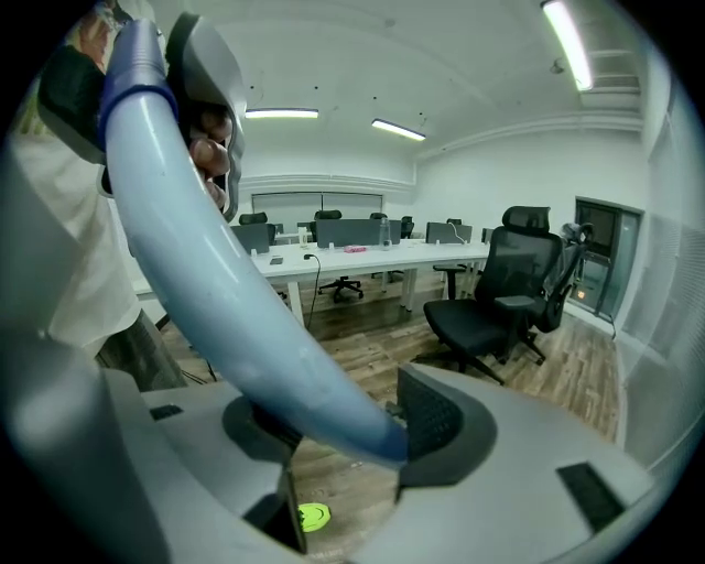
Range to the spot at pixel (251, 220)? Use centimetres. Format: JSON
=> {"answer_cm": 192.2}
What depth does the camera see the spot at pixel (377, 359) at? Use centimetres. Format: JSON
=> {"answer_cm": 128.1}
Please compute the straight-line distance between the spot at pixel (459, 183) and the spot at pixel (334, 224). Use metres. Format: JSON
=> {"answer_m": 3.730}
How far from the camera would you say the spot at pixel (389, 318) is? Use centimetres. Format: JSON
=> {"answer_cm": 185.9}
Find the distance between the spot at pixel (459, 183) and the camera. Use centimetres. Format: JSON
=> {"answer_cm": 324.6}
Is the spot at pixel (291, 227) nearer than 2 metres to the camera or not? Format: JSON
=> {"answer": false}
